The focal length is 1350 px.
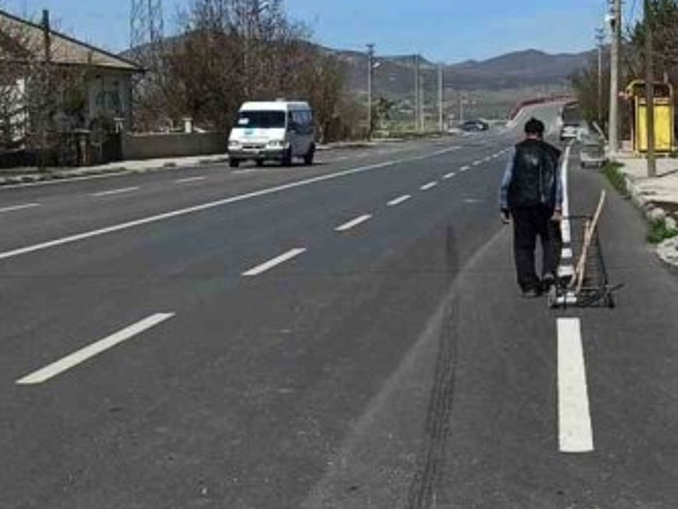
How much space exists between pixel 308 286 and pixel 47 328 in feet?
10.2

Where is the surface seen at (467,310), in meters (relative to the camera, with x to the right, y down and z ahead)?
(1.09, 0.48, 11.58)

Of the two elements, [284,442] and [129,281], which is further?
[129,281]

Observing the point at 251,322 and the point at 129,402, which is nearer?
the point at 129,402

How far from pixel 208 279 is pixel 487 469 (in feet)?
26.2

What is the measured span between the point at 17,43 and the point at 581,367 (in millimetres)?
39815

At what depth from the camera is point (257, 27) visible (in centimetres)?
7688

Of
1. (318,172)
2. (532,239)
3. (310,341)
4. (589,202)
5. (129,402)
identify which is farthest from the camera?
(318,172)

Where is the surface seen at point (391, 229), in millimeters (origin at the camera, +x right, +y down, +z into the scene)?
(792, -379, 20255)

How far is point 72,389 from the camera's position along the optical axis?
27.9ft

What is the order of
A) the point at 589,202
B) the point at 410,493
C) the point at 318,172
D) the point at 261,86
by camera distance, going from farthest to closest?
the point at 261,86 → the point at 318,172 → the point at 589,202 → the point at 410,493

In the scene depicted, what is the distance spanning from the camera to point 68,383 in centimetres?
870

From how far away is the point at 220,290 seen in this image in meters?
13.2

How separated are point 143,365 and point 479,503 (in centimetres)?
397

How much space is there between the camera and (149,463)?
264 inches

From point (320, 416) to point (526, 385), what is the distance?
1397 mm

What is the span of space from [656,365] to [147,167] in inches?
1656

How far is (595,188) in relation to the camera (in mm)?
31628

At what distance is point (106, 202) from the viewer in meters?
27.7

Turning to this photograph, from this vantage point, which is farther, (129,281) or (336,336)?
(129,281)

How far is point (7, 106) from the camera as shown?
4400 cm

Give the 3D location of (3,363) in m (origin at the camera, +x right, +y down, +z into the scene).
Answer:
(-2.18, 0.71, 9.49)

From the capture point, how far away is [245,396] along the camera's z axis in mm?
8172
